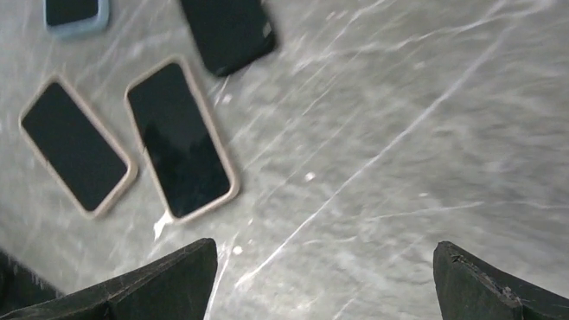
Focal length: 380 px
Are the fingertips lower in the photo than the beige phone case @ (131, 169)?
yes
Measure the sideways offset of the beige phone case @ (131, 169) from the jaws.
19.7 centimetres to the left
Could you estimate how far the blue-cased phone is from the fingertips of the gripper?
41.8 centimetres
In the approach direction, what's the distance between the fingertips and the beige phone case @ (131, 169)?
17.4 centimetres
